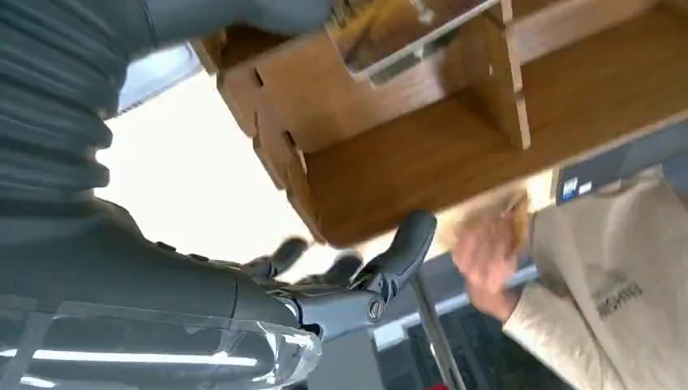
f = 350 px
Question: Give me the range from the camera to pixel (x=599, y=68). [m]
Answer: ~0.167 m.

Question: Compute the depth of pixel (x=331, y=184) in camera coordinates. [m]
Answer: ~0.185 m.

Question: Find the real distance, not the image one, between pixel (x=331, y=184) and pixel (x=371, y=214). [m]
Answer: ~0.031 m.

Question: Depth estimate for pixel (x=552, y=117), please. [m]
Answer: ~0.161 m.

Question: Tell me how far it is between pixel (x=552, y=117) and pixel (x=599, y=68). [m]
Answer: ~0.037 m.

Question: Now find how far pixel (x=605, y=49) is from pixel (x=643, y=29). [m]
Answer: ~0.020 m.

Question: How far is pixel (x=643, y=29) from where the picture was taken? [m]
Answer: ~0.171 m.

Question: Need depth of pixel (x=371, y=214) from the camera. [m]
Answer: ~0.166 m.

